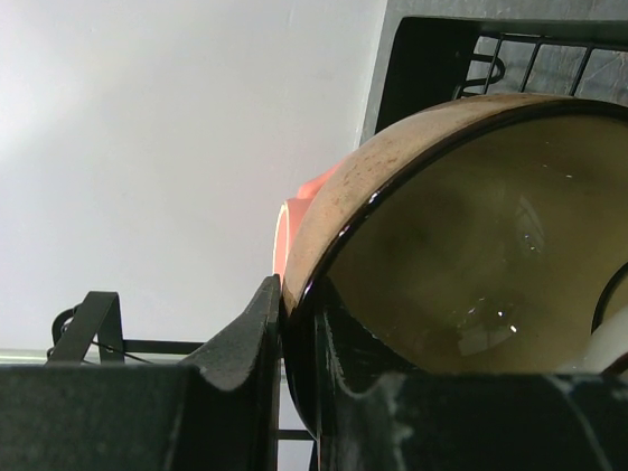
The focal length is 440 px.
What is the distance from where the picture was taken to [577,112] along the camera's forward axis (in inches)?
4.22

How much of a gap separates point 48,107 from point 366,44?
0.412 meters

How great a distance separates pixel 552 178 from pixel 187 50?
496 mm

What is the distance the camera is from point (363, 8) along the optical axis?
53.5 centimetres

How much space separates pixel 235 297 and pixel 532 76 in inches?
21.96

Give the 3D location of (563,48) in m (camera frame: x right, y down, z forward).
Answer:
(0.125, -0.093, 0.218)

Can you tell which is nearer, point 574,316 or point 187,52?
point 574,316

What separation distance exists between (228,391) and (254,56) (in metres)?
0.562

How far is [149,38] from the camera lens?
0.523 metres

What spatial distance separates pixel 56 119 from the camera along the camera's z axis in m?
0.550

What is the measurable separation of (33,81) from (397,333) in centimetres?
56.5

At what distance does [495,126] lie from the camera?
104mm

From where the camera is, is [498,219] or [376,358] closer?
[376,358]

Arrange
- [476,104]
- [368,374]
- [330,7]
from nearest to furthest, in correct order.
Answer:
1. [368,374]
2. [476,104]
3. [330,7]

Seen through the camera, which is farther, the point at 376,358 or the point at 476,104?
the point at 476,104

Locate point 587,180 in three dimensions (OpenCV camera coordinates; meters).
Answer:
(0.091, -0.018, 0.146)

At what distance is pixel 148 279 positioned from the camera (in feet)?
2.202

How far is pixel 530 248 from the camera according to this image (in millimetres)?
175

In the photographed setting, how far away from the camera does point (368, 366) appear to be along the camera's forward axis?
2.95 inches

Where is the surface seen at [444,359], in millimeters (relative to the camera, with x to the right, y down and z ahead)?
(54, 51, 182)

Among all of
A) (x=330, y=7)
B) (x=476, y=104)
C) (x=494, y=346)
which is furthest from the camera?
(x=330, y=7)

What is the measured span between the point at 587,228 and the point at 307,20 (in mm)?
471

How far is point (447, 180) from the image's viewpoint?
0.549 feet
